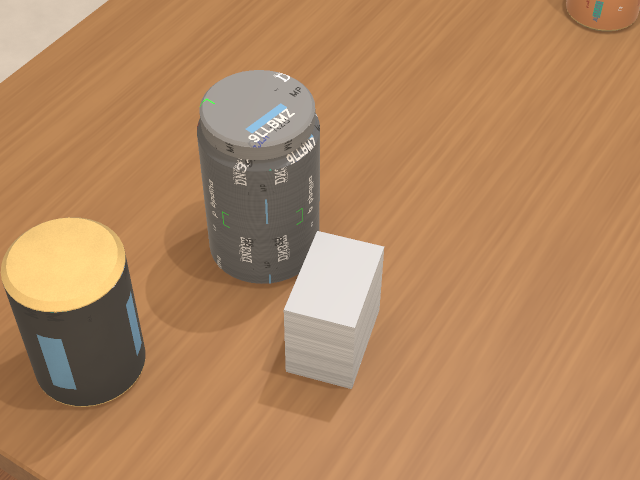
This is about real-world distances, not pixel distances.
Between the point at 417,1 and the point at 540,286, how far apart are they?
350mm

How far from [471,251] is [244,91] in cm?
21.4

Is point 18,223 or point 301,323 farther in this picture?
point 18,223

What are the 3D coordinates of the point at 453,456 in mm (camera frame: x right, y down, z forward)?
(85, 137, 664)

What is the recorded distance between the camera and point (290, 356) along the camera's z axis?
0.691 m

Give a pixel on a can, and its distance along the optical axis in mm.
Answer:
(75,310), 609 mm

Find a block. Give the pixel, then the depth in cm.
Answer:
(333, 309), 65.5 cm

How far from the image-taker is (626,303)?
0.746m

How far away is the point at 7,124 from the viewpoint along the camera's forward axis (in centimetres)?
86.7

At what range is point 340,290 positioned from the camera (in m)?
0.665

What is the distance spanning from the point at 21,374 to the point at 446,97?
1.375 feet

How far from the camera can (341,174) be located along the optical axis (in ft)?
2.725

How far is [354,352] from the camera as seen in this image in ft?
2.194

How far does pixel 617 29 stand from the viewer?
949 millimetres

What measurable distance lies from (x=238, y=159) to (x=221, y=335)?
13.3 centimetres

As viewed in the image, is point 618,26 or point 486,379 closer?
point 486,379

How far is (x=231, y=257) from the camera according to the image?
736mm

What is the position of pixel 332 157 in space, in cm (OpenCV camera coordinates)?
(1.0, -6.6, 84.3)

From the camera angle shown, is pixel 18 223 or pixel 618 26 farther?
pixel 618 26
